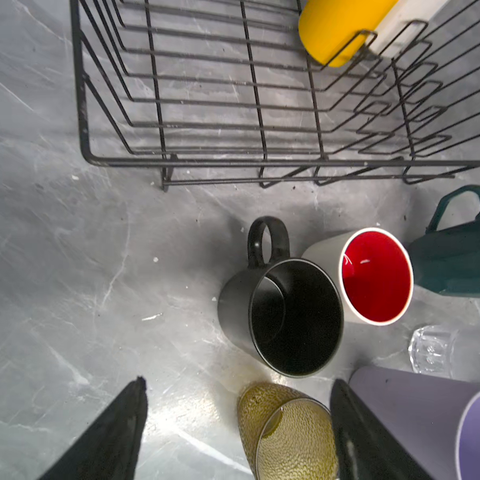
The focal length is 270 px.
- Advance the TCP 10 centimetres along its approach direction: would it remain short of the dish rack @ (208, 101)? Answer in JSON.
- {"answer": true}
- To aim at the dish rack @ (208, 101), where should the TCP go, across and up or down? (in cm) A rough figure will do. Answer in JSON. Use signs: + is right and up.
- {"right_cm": -3, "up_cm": 9}
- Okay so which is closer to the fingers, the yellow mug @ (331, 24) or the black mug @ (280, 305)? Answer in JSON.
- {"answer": "black mug"}
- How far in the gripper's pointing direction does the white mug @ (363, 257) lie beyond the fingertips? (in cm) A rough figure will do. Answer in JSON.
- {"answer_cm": 20}
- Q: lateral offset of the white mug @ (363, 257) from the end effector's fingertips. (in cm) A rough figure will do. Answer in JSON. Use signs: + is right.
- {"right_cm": 14}
